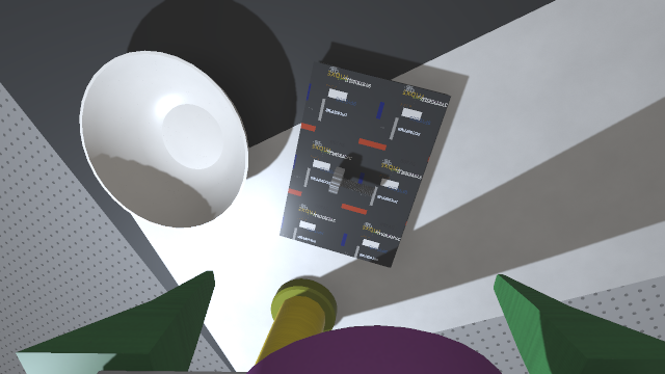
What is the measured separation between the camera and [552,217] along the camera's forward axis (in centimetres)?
37.8

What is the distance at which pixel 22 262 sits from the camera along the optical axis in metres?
1.77

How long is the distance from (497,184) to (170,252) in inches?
17.20

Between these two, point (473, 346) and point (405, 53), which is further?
point (473, 346)

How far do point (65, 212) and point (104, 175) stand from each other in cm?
158.8

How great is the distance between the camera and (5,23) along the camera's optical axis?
16.03 inches

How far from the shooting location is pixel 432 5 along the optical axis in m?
0.33

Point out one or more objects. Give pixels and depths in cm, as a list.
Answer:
- book (370, 154): 36.4 cm
- bolt (340, 181): 35.1 cm
- bowl (164, 140): 42.0 cm

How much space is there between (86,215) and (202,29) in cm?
161.8

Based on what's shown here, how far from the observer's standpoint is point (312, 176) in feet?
1.26

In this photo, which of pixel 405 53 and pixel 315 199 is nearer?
pixel 405 53

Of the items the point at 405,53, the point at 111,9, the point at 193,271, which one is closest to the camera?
the point at 405,53

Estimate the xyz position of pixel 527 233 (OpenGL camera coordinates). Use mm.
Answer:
(224, -53, -388)

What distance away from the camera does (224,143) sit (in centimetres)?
40.7

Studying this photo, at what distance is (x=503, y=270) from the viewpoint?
40.8cm

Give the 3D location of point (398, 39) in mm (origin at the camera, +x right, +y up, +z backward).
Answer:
(67, 150, -344)

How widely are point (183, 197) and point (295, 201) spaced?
143 mm

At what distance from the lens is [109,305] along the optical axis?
5.803 feet
